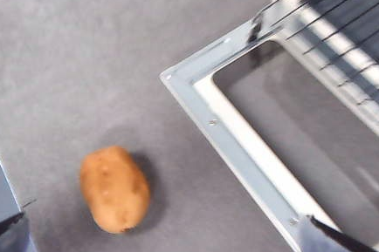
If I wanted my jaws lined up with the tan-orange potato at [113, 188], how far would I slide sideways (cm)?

That's 5.4 centimeters left.

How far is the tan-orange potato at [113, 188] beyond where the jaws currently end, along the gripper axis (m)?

It's 0.220 meters.

